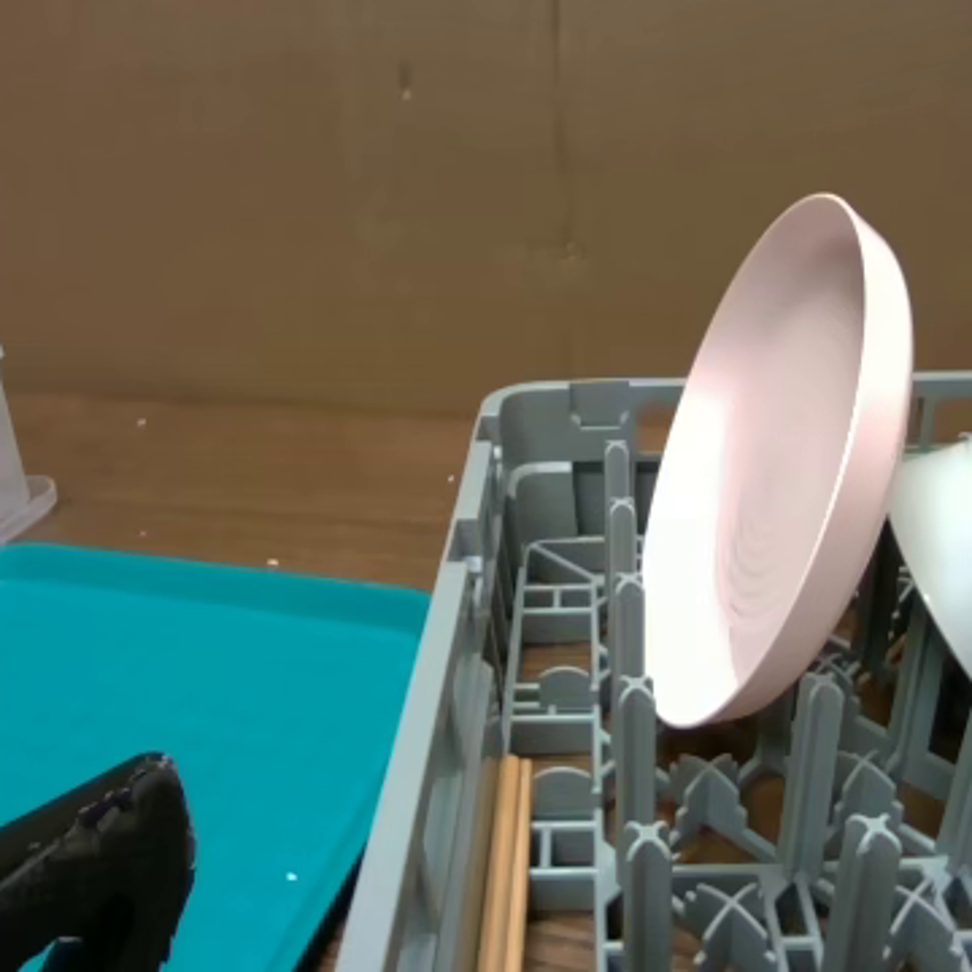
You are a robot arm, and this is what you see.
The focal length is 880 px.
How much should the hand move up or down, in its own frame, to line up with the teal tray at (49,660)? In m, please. 0.169 down
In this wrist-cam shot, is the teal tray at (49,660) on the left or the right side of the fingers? left
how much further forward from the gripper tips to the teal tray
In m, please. 0.256
